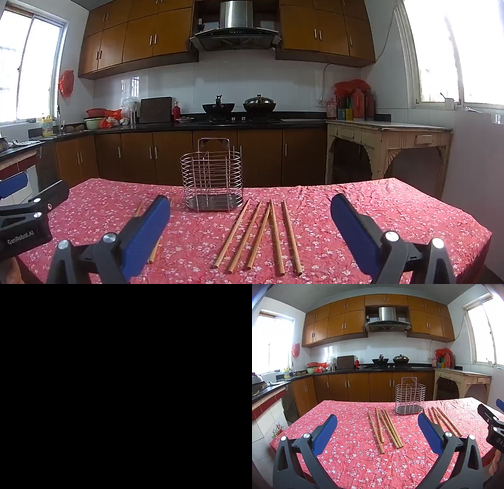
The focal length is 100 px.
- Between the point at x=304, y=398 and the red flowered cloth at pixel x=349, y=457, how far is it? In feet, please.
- 5.5 feet.
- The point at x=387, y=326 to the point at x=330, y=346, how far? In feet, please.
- 4.7 feet.
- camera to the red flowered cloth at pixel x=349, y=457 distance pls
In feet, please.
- 0.7 feet.
